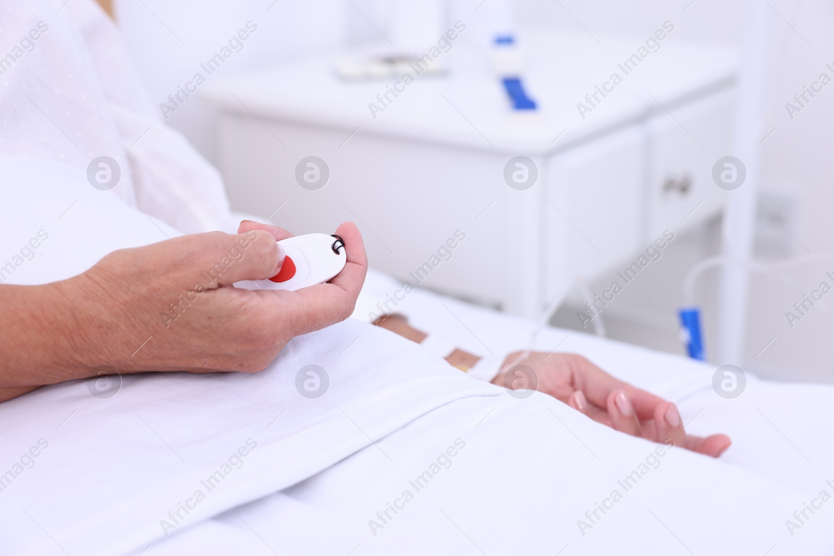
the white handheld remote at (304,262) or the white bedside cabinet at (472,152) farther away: white bedside cabinet
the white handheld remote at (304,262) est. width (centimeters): 3
